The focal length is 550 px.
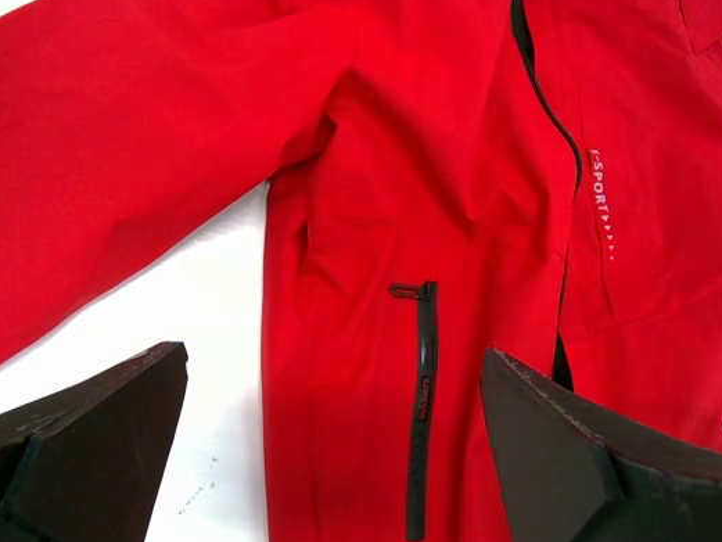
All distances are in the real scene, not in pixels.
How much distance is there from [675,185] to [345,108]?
298 mm

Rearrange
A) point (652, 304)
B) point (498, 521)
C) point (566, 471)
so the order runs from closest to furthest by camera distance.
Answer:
1. point (566, 471)
2. point (498, 521)
3. point (652, 304)

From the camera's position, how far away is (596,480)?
7.7 centimetres

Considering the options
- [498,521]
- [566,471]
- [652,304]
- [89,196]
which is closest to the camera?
[566,471]

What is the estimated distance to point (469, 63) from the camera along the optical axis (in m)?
0.370

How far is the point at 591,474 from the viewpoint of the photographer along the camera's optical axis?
7.9 centimetres

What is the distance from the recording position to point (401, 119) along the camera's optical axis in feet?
1.169

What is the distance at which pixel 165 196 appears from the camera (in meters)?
0.296

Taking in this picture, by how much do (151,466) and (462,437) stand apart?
28.7cm

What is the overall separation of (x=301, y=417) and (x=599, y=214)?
0.294m

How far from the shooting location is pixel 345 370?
0.360 meters

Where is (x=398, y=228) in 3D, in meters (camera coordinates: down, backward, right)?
(-0.029, -0.374, 0.025)

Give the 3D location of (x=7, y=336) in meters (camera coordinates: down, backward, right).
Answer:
(0.035, -0.288, -0.192)

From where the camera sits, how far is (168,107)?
0.993 ft

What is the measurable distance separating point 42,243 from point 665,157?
0.472 metres

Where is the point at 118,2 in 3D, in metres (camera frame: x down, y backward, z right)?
(-0.156, -0.319, -0.141)

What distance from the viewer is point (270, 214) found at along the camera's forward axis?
358mm

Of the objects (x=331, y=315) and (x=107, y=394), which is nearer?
(x=107, y=394)

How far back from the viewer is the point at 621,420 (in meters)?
0.092

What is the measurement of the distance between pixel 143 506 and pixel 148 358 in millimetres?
33

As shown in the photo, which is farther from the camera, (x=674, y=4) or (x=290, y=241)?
(x=674, y=4)
